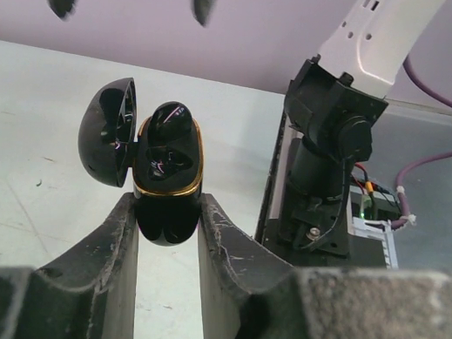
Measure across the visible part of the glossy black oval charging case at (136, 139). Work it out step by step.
Actual span ≈ 5.1 cm
Opposite edges: (96, 94), (199, 210)
Apparent span = √((199 − 96)² + (210 − 94)²) = 155 px
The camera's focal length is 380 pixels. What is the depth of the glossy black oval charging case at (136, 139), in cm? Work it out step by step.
Depth = focal length × actual span ÷ apparent span = 380 × 5.1 ÷ 155 = 12.5 cm
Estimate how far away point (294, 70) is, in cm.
69.1
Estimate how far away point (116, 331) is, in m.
0.074
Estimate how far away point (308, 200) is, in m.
0.415
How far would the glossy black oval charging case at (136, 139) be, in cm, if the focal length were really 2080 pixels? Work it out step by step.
Depth = focal length × actual span ÷ apparent span = 2080 × 5.1 ÷ 155 = 68.4 cm
